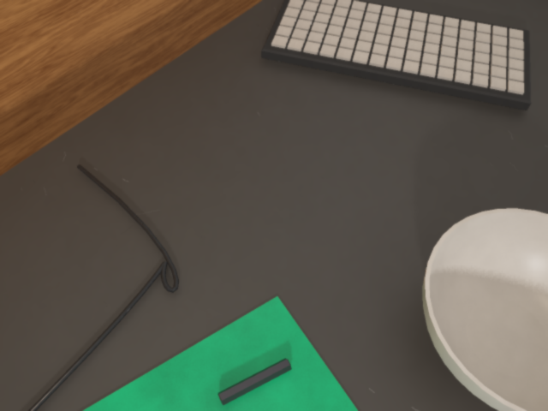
What's the 3D distance point (317, 261) to point (466, 8)? Give it in centimeters. Roughly is fine. Answer in JSON.
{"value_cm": 43}
closest to cam between point (471, 383) and point (437, 255)? Answer in JSON.
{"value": "point (471, 383)"}
60 centimeters: is point (111, 254) farther than that from the camera? Answer in JSON.
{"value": false}
what depth is point (466, 8) at
Give it in centimeters. Roughly is fine. Answer in JSON.
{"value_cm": 67}
Give me the range from the camera to point (317, 261). Give it in centimeters. Roughly is fine. Answer in JSON.
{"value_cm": 45}
What distance separates point (64, 274) from point (111, 254)? Give it in centimeters. Roughly is fine. Answer in JSON.
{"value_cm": 4}
Point (64, 274): more than 19 centimeters from the lens or not? Answer in JSON.
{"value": true}
